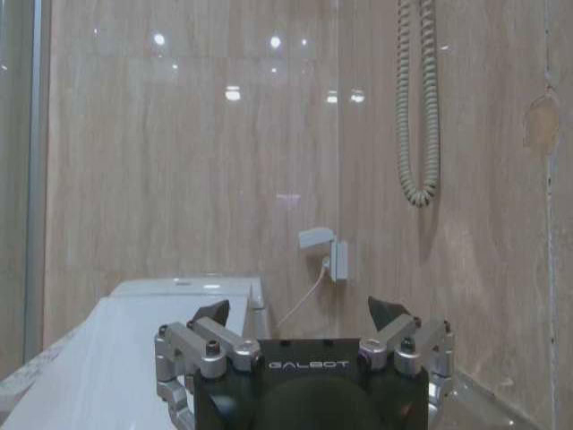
**Question:** how far is the surface at 56,312 from the surface at 311,142 in real life
**Answer:** Approx. 92.4 cm.

**Question:** Camera-to-surface at 311,142 range?
**Answer:** Approx. 97.4 cm.

**Question:** depth of the surface at 228,17
**Answer:** Approx. 100.0 cm.

**Question:** camera to the surface at 215,113 distance pls
**Answer:** Approx. 97.4 cm.

**Question:** Does the surface at 110,232 lie beyond 70 cm of the camera?
**Answer:** Yep.

**Question:** Please determine how far apart the surface at 215,113 and the surface at 110,232 are.
**Answer:** Approx. 45.2 cm.

